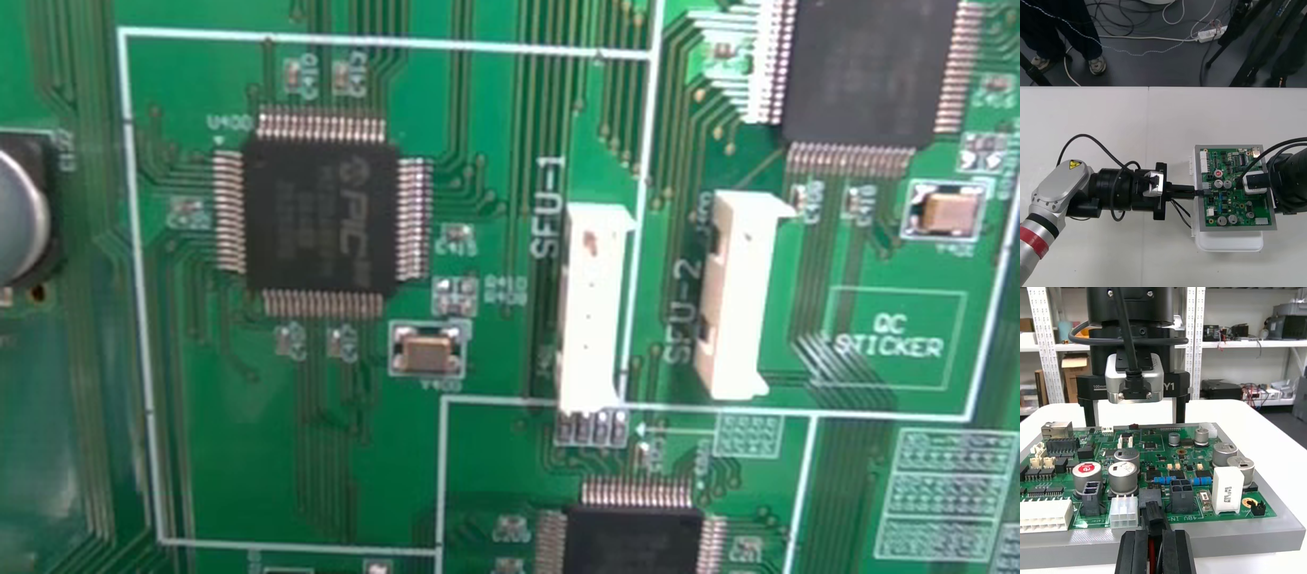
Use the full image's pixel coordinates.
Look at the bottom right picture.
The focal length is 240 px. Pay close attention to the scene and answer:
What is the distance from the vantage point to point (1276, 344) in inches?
91.99

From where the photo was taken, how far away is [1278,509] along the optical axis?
0.453 feet

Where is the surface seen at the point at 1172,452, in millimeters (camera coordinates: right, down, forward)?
(7, 19, 204)

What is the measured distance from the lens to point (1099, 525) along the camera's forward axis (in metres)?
0.128

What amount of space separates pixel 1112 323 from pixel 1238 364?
2674mm

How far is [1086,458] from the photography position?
0.197m

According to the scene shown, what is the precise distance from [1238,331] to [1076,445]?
275.6 centimetres

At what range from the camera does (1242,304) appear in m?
2.563

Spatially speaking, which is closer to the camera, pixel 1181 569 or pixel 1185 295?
pixel 1181 569

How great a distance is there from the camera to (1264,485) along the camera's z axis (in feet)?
0.516

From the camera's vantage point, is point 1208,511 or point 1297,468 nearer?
point 1208,511

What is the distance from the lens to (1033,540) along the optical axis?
0.381 feet

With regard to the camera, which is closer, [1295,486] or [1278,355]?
[1295,486]

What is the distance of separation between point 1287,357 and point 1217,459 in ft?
9.883

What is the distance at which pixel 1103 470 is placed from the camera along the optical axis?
180 millimetres

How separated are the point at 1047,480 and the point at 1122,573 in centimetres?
11.4

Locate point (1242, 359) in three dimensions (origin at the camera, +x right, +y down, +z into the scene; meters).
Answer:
(0.886, -0.801, 2.649)
